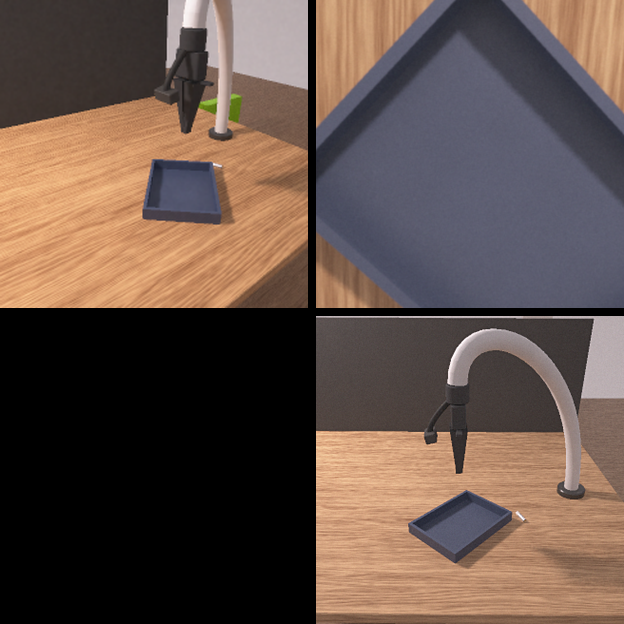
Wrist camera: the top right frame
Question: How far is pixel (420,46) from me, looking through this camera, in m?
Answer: 0.248 metres

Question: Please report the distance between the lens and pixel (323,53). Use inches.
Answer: 10.6 inches

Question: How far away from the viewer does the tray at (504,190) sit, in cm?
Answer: 26.9 centimetres

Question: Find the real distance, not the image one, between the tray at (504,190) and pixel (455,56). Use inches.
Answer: 3.6 inches

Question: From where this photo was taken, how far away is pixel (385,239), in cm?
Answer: 27.8 centimetres

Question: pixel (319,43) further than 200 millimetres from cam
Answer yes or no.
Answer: Yes

